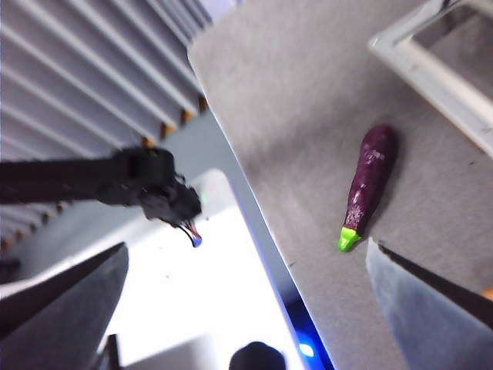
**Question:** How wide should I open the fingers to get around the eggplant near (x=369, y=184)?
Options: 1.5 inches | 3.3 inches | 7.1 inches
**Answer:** 1.5 inches

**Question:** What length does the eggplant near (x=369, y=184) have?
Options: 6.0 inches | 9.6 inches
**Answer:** 6.0 inches

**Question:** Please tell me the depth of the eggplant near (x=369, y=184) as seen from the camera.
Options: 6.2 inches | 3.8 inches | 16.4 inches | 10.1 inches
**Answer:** 16.4 inches

